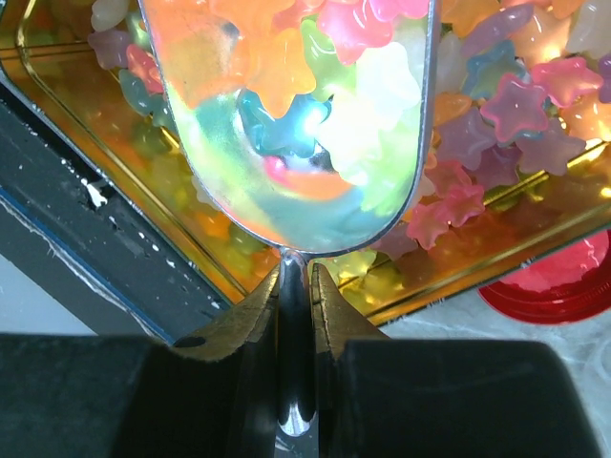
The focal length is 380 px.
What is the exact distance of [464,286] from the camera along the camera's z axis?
130mm

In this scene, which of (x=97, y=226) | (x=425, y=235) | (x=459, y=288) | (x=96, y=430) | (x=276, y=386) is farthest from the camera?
(x=97, y=226)

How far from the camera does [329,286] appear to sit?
0.384ft

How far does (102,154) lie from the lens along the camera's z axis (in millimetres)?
150

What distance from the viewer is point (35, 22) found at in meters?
0.13

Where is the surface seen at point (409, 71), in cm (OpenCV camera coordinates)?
(1.9, -3.1, 7.4)

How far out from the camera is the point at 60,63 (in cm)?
14.9

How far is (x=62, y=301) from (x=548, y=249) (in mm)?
317

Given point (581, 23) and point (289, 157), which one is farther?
point (581, 23)

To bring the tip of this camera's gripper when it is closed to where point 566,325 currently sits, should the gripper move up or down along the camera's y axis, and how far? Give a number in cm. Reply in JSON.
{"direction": "down", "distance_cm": 3.0}

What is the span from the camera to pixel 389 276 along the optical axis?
17.4 centimetres

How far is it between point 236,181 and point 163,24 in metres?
0.04

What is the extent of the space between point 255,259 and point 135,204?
0.217 feet

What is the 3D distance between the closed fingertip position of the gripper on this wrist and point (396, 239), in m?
0.05

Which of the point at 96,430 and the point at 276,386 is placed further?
the point at 276,386

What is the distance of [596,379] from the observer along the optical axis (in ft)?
0.63

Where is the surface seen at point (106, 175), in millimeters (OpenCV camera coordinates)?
(-80, -20, 144)

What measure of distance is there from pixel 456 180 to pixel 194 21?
0.11 meters

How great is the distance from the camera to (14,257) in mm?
272

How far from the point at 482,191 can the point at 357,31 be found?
10.0 centimetres

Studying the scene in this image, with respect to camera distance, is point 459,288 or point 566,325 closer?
point 459,288

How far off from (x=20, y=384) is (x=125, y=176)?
0.14 metres

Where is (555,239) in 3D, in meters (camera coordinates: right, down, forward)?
(0.075, 0.004, 0.115)

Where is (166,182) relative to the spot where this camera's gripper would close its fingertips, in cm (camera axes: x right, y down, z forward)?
(-6.1, -3.9, 2.1)

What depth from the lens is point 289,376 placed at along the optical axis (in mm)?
97

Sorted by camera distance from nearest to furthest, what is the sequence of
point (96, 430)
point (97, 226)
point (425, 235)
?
point (96, 430) → point (425, 235) → point (97, 226)

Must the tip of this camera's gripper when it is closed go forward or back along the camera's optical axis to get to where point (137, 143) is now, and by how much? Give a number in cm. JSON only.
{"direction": "forward", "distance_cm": 2.0}
